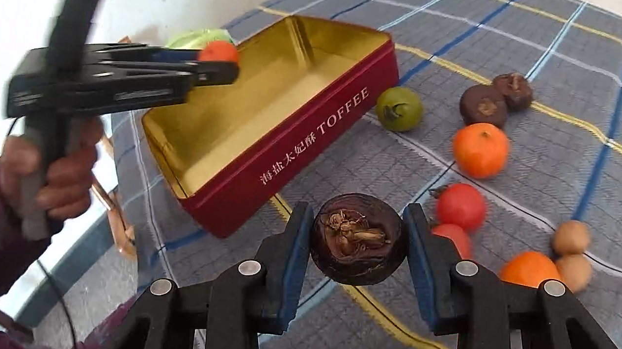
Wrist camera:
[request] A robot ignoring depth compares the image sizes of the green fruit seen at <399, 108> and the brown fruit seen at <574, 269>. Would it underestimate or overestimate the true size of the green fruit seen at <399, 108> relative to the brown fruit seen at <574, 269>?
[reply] underestimate
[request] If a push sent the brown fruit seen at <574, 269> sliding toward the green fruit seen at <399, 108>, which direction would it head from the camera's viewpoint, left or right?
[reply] left
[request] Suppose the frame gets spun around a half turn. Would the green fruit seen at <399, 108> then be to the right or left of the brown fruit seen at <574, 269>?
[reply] right
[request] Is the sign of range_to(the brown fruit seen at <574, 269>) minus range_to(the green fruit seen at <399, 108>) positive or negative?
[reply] negative
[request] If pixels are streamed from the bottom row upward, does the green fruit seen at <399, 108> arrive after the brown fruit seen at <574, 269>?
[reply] yes
